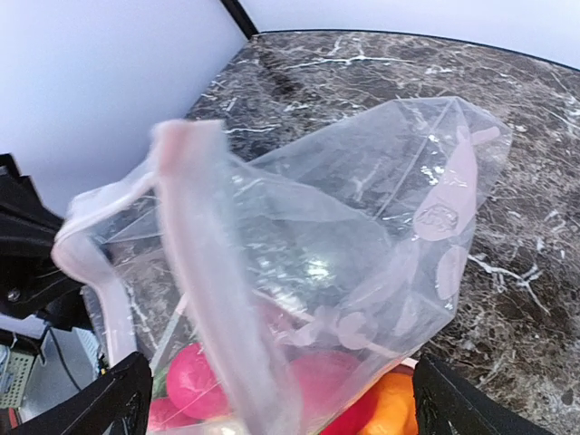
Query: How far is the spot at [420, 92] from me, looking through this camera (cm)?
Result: I'd estimate 41.4 centimetres.
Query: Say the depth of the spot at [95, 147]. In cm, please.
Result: It's 57.3 centimetres away.
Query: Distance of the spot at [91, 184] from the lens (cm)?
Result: Close to 59.0 centimetres.
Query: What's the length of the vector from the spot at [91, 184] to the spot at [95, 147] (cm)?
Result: ~8.2 centimetres
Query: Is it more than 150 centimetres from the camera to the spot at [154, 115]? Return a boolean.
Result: false
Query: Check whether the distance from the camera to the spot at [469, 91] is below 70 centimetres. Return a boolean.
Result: true
